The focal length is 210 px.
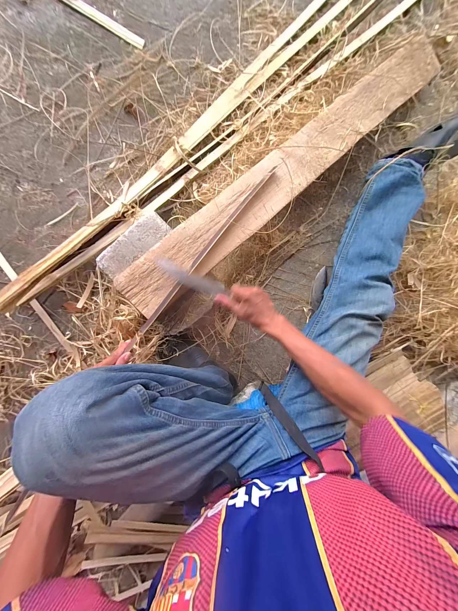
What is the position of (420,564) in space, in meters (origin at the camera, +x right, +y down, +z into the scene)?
(0.141, 0.191, 0.155)

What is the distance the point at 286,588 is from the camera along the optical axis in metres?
0.16

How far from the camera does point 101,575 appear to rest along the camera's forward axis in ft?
1.97

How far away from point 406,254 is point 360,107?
0.43m

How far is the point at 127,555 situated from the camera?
0.57m

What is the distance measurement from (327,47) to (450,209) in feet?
1.95

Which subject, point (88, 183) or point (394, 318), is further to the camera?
point (394, 318)

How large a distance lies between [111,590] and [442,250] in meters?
1.41

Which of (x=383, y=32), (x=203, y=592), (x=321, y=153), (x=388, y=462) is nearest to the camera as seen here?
(x=203, y=592)

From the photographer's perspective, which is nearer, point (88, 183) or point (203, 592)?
point (203, 592)

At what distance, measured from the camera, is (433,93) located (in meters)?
0.67

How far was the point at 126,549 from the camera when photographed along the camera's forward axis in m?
0.57

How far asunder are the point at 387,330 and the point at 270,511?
620 millimetres

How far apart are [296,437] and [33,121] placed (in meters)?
1.01

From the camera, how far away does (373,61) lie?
0.61 meters

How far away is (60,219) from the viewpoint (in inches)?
23.33

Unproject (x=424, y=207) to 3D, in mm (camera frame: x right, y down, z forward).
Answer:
(632, -316, 681)

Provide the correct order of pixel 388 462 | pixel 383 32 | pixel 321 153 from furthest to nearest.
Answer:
pixel 383 32, pixel 321 153, pixel 388 462

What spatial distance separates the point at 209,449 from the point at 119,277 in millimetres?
384

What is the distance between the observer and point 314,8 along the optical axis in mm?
617

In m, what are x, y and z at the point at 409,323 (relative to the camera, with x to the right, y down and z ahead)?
(0.538, 0.055, 0.627)

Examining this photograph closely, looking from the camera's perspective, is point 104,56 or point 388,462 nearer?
point 388,462

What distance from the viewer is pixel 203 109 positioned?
0.60 metres
